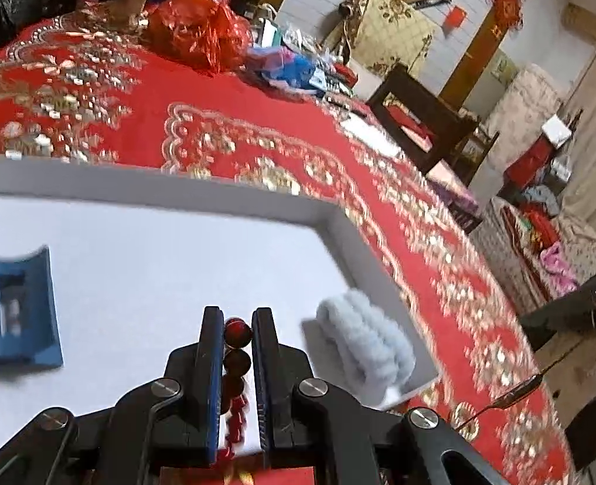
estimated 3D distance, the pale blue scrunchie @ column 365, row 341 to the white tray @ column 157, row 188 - 203 mm.
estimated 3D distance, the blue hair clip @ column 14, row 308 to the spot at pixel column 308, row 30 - 2994 mm.
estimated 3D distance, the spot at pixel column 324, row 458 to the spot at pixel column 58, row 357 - 166 mm.
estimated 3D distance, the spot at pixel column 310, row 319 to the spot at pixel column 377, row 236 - 203 mm.
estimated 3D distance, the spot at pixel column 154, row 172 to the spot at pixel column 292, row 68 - 523 mm.
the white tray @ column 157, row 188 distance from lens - 278 mm.
